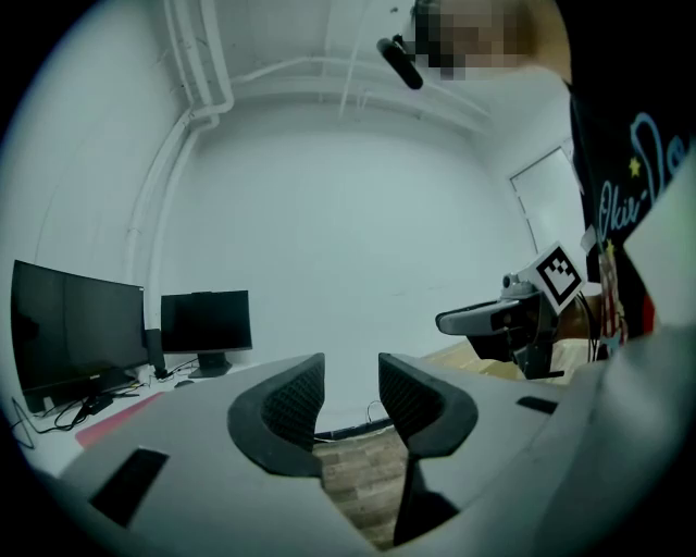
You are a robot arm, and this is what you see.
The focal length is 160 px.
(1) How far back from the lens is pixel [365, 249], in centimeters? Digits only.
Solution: 122.9
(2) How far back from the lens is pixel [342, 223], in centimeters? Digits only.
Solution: 121.9
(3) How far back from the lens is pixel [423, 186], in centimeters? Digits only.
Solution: 151.2
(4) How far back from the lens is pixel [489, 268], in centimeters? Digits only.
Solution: 157.8
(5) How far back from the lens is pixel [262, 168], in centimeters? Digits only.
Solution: 113.7
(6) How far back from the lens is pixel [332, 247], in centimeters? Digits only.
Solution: 116.6
